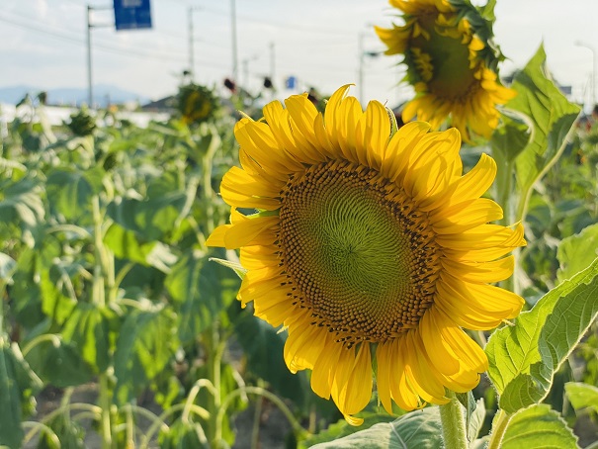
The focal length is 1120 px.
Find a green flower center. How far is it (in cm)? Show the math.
Location: (356, 252)
Endpoints: (308, 169), (401, 331)
Apparent span = √((401 - 308)² + (331 - 169)²) = 187 px
Actual span ≈ 11.6 cm
Depth = focal length × actual span / apparent span = 1120 × 11.6 / 187 = 69.5 cm
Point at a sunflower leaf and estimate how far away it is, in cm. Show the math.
Location: (544, 123)
Endpoints: (520, 218), (542, 45)
Apparent span = √((542 - 520)² + (218 - 45)²) = 174 px
Actual span ≈ 13.5 cm
Depth = focal length × actual span / apparent span = 1120 × 13.5 / 174 = 86.9 cm
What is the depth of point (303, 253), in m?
0.718
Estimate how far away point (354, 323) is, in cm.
70.3
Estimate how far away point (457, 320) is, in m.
0.659
